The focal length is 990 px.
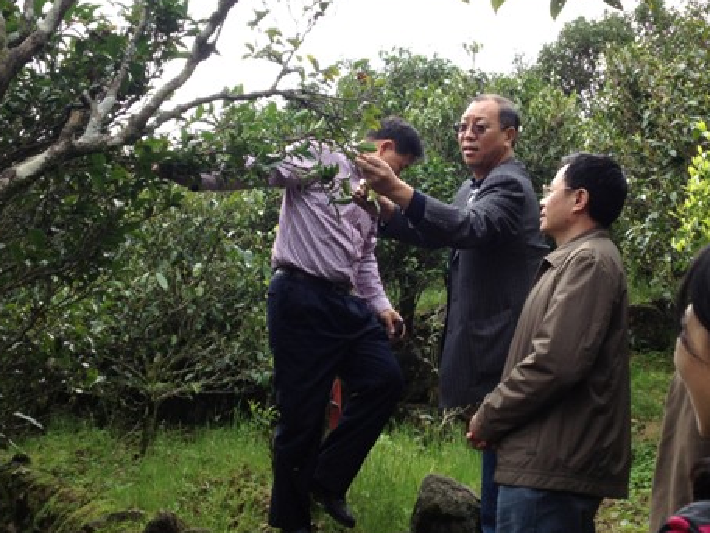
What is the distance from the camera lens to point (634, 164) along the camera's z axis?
11158mm

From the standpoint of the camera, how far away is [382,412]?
479cm

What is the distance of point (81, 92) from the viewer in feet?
9.26

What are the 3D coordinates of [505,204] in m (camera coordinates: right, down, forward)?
(0.67, -0.27, 4.38)

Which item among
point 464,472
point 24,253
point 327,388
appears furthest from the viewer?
point 464,472

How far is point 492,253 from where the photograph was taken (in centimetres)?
448

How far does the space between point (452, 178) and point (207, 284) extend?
427 centimetres

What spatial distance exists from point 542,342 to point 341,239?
1.45 meters

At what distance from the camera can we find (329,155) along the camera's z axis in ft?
14.7

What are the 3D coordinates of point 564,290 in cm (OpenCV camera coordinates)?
(75, 9, 353)

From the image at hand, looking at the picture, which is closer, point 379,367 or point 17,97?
point 17,97

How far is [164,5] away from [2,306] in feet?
4.44

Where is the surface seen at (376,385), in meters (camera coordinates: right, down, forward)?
(0.10, 0.56, 4.74)

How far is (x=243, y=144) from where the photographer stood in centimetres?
289

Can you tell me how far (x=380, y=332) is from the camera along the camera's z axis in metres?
4.88

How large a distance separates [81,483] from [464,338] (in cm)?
269

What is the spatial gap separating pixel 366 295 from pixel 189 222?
3.08 m

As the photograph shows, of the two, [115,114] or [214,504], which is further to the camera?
[214,504]

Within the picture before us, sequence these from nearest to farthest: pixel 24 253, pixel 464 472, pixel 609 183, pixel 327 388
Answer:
1. pixel 24 253
2. pixel 609 183
3. pixel 327 388
4. pixel 464 472

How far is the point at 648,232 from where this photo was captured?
10237 millimetres

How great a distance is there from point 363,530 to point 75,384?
1.66 m

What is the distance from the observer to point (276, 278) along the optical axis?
469 centimetres

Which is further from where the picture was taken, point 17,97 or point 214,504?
point 214,504
